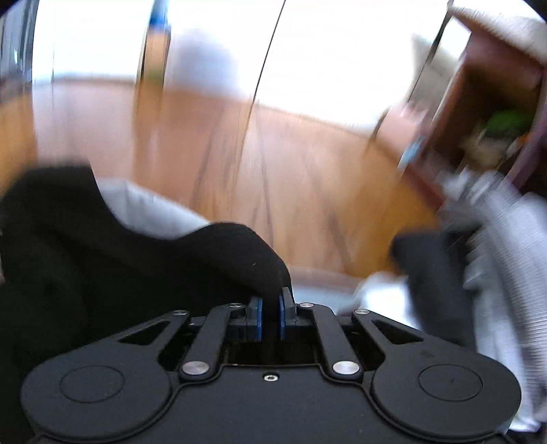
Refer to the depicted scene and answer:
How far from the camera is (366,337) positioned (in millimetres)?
71

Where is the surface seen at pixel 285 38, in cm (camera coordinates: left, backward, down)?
(-8.4, -98.3, -96.3)

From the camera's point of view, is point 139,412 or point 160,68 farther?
point 160,68

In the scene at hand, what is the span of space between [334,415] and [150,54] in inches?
59.01

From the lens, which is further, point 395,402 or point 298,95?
point 298,95

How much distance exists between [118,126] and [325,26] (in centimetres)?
105.9

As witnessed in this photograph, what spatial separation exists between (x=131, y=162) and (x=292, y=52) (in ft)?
3.277

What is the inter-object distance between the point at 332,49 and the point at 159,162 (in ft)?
3.508

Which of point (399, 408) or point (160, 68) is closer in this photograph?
point (399, 408)

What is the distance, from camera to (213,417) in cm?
3.9

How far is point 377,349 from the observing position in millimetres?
63

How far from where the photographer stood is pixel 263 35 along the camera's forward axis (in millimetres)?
974

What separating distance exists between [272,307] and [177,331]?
0.053 m

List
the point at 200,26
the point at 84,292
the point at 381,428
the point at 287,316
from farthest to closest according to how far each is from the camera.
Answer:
1. the point at 200,26
2. the point at 84,292
3. the point at 287,316
4. the point at 381,428

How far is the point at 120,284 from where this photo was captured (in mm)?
142

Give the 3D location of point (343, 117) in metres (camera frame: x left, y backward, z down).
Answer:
(-0.420, -1.277, -0.647)

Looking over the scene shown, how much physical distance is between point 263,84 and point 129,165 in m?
0.935

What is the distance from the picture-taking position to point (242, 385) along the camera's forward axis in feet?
0.164

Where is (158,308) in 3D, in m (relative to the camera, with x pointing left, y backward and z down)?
(0.069, -0.143, 0.048)

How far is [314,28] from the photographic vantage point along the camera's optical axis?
936 mm

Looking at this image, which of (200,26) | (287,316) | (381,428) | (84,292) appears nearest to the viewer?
(381,428)

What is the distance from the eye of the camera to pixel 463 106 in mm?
715

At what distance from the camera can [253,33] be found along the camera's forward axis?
3.160ft
